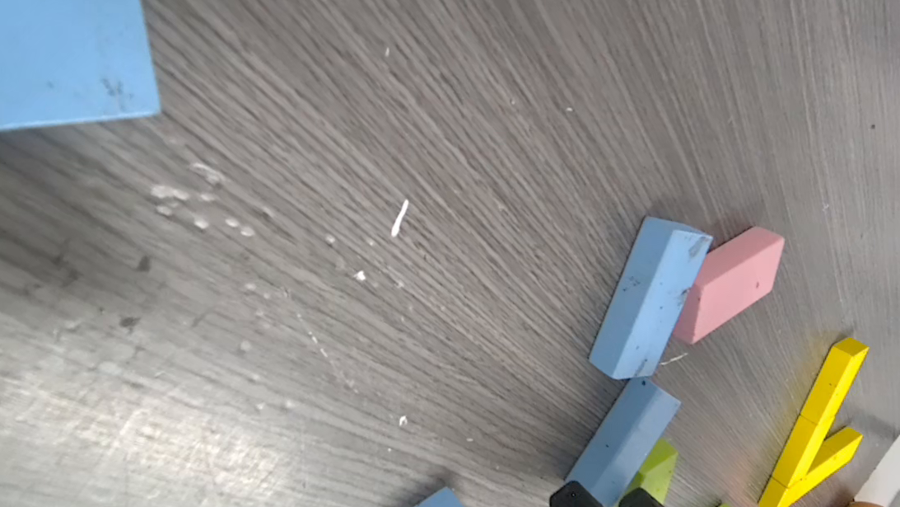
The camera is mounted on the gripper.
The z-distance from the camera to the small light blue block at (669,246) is 20.2cm.
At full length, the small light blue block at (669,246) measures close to 6.0cm.
